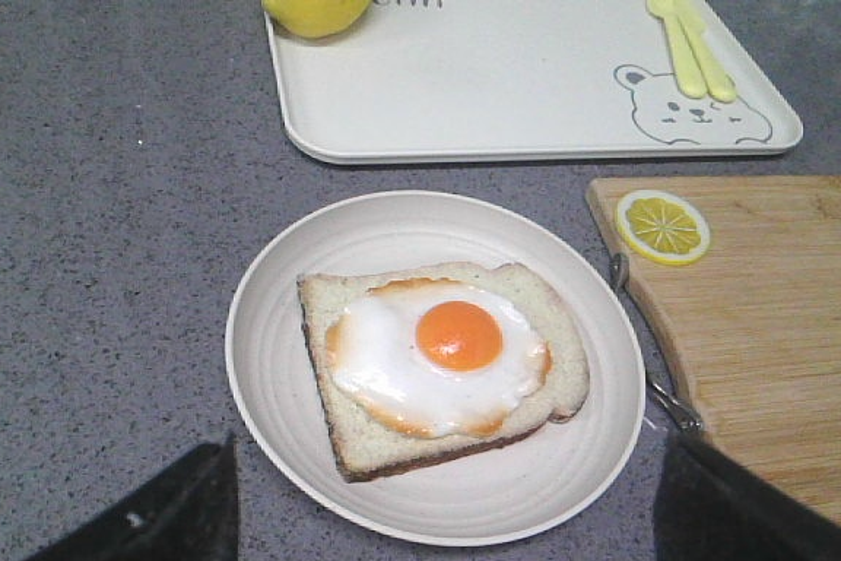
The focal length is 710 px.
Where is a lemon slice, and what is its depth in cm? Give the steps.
Pixel: (663, 227)
Endpoints: (618, 205), (707, 249)
Span in the image = √((707 - 618)² + (249 - 205)²) = 99 px
Physical span ≈ 5.9 cm
Distance from the camera = focal length × physical span / span in the image = 710 × 5.9 / 99 = 42.3 cm
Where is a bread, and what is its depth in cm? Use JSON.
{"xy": [371, 452], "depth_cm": 30.4}
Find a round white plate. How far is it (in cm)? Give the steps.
Pixel: (504, 495)
Endpoints: (245, 273), (624, 462)
Span in the image = √((624 - 245)² + (462 - 273)²) = 424 px
Physical span ≈ 19.4 cm
Distance from the camera = focal length × physical span / span in the image = 710 × 19.4 / 424 = 32.5 cm
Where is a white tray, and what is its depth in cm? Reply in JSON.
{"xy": [429, 81], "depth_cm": 49.9}
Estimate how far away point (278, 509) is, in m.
0.301
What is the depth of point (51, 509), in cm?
28.4
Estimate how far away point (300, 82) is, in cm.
47.1
